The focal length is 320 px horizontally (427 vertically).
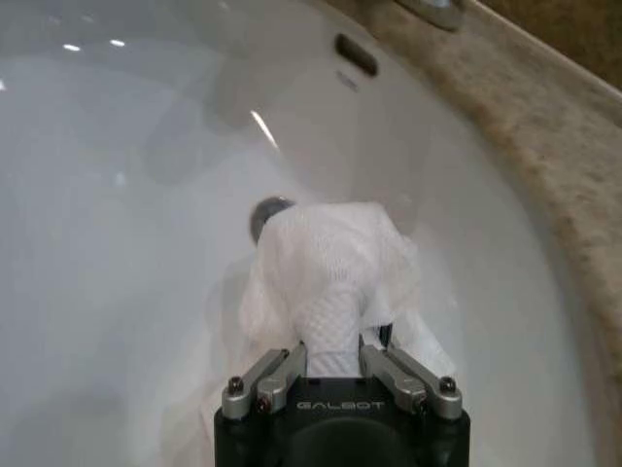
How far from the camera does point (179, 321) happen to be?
248 mm

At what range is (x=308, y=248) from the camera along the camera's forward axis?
0.188 metres

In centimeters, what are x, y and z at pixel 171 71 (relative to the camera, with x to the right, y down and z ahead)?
(-15.4, -13.5, 33.9)

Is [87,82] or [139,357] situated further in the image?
[87,82]

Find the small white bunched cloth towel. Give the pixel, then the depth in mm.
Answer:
(331, 283), 176 mm

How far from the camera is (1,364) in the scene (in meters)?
0.189

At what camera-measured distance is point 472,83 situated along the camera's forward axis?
24.4cm

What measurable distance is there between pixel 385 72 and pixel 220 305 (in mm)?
214

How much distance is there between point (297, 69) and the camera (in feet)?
1.071

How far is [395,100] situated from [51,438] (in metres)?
0.307

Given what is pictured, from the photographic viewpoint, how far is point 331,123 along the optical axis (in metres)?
0.332

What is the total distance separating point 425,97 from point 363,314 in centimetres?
16.2

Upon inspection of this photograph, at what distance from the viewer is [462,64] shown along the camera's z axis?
25.3cm

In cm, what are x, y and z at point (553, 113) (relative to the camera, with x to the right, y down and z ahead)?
(19.1, -7.5, 25.0)

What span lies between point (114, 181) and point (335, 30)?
0.726 feet

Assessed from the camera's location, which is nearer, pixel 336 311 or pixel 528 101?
pixel 336 311

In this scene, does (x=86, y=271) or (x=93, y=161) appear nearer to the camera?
(x=86, y=271)

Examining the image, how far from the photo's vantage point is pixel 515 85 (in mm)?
258
